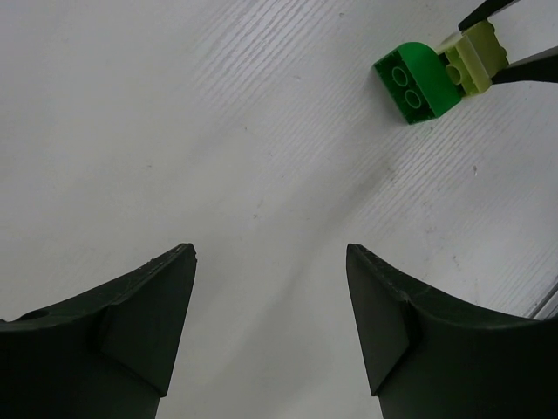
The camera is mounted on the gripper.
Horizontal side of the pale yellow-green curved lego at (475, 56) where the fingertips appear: left
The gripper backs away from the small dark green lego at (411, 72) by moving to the left.
